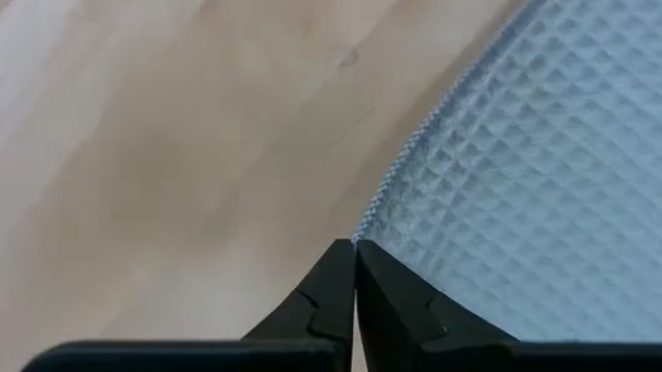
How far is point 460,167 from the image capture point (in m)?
0.131

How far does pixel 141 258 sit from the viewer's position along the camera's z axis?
0.132 metres

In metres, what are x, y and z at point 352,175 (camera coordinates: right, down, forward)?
(0.007, -0.003, 0.132)

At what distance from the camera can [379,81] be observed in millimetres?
129

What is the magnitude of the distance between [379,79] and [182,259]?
0.283ft

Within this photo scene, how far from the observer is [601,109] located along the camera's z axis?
0.426 feet

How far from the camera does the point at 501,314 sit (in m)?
0.137

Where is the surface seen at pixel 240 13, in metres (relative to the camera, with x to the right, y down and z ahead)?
(-0.028, -0.053, 0.125)

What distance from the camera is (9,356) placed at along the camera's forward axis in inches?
5.26

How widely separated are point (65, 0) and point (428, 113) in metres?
0.117

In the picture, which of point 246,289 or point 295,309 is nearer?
point 295,309

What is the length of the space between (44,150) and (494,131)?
0.469ft

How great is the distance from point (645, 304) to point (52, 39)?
0.212m

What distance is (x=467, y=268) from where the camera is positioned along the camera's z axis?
0.442 feet

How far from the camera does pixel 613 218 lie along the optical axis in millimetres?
135

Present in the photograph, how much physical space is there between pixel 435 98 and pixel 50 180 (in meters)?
0.126

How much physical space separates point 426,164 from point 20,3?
5.30 inches

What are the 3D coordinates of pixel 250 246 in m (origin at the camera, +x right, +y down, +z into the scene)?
(-0.026, 0.020, 0.133)

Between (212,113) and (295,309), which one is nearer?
(295,309)

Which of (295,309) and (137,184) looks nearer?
(295,309)

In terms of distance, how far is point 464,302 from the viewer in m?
0.136
